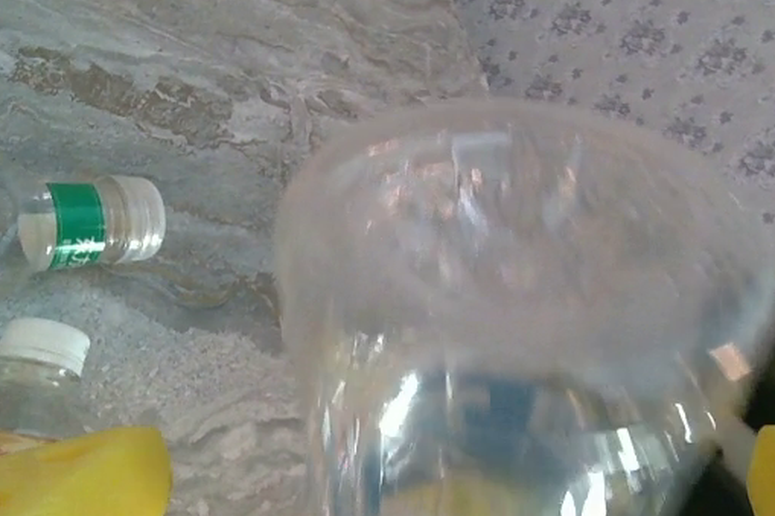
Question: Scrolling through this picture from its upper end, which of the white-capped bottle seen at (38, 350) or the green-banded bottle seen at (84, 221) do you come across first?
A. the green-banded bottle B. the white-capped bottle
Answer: A

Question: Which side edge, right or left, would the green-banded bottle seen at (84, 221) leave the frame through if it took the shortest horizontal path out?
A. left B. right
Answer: A

